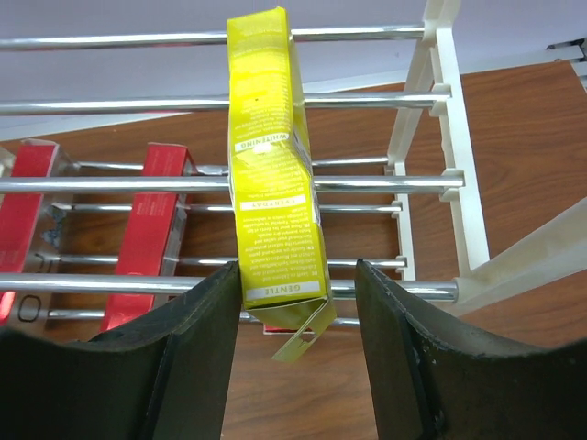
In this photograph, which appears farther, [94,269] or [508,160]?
[508,160]

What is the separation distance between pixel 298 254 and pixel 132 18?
14.78 inches

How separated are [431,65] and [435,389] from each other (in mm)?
249

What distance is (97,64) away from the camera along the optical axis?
42.2 centimetres

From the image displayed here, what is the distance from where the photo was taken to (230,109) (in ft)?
0.558

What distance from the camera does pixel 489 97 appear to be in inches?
17.64

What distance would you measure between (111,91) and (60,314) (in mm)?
283

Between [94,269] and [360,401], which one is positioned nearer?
[360,401]

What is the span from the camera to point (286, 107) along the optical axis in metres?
0.166

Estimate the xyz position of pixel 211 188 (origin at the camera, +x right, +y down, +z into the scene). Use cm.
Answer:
(-4.9, -2.0, 19.7)

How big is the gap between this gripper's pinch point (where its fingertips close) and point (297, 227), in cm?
1.8

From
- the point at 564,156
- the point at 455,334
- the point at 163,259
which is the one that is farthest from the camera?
the point at 564,156

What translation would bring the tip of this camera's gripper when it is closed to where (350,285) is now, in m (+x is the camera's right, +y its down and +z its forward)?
(0.026, 0.011, 0.028)

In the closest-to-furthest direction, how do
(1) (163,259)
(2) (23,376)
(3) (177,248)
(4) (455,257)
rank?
1. (2) (23,376)
2. (1) (163,259)
3. (3) (177,248)
4. (4) (455,257)

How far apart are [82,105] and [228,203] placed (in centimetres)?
19.9

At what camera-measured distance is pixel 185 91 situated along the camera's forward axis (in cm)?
47.2

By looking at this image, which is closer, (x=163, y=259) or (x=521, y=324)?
(x=163, y=259)

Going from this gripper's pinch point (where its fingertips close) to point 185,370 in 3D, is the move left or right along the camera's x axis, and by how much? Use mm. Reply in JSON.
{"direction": "left", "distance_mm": 24}

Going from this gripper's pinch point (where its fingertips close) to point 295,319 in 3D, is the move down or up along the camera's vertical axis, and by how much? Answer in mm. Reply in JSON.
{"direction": "down", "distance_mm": 20}

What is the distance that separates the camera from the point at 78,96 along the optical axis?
1.499 ft

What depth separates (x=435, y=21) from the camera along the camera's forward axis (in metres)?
0.228

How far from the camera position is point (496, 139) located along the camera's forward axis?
42.5 centimetres

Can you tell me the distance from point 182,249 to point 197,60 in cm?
23.2

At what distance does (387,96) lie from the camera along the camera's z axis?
0.707 ft

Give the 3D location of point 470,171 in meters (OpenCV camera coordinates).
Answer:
(0.091, -0.029, 0.192)

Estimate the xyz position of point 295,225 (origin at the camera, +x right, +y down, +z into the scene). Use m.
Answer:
(-0.002, 0.000, 0.145)

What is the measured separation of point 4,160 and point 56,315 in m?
0.197
